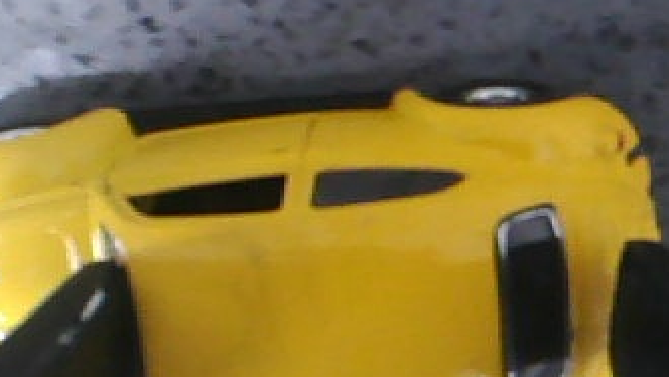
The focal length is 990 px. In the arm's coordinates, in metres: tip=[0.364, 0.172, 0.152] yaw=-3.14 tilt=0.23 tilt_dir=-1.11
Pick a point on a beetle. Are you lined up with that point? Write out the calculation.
Beetle: pixel (335, 343)
Spot straight below the gripper: (391, 327)
Offset right in the image ≈ -0.005 m
Offset up in the image ≈ 0.002 m
Image right, in the arm's axes = (cos(yaw), sin(yaw)) = (cos(-3.14), sin(-3.14)) = (-1.000, -0.002)
Image up, in the arm's axes = (-sin(yaw), cos(yaw)) = (0.002, -1.000)
Move = offset right × image right + offset up × image up = -0.005 × (-1.000, -0.002) + 0.002 × (0.002, -1.000) = (0.005, -0.002) m
Target = tip + move = (0.364, 0.172) + (0.005, -0.002) = (0.369, 0.170) m
Distance to move = √(0.005² + (-0.002)²) = 0.005 m
Lined up (within 0.02 m)? 0.005 < 0.02, so yes
